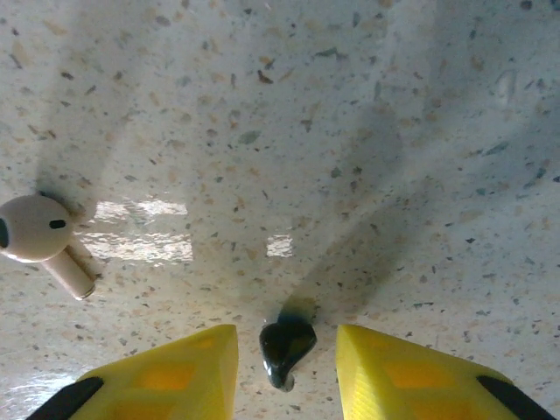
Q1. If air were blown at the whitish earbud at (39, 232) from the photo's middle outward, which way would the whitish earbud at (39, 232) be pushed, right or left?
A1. left

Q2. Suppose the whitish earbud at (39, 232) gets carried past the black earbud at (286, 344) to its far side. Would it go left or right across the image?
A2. right

